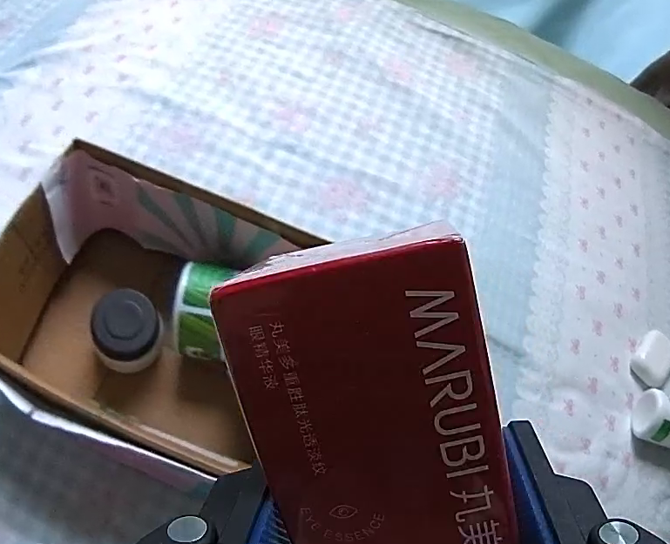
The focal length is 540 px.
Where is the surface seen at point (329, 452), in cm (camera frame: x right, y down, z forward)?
(-0.1, 2.9, 8.4)

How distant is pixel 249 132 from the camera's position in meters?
0.521

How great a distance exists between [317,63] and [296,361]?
0.564m

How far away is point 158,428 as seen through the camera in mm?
376

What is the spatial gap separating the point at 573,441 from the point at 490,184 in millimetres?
274

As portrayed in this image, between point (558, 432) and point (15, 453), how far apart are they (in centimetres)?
45.1

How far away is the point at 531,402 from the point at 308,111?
1.191 ft

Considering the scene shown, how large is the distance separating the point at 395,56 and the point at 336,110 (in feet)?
0.424

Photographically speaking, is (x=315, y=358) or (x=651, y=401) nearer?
(x=315, y=358)

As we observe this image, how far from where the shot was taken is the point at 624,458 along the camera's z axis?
420mm

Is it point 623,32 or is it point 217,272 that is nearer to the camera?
point 217,272

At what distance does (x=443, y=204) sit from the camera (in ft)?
1.699

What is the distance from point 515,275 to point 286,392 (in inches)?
17.58

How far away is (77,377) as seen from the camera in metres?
0.379

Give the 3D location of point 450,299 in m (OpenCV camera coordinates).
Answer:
(0.017, 0.004, 0.080)

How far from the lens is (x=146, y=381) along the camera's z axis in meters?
0.391

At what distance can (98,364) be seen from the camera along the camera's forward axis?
15.28 inches

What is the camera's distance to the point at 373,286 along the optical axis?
80 mm

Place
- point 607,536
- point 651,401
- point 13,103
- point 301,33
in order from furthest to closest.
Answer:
1. point 301,33
2. point 13,103
3. point 651,401
4. point 607,536

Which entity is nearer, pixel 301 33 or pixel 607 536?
pixel 607 536

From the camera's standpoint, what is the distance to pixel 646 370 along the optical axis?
45.5cm

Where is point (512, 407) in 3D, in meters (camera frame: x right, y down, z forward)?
(0.151, 0.117, 0.433)

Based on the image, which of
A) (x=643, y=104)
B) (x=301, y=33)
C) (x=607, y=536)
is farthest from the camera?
(x=643, y=104)
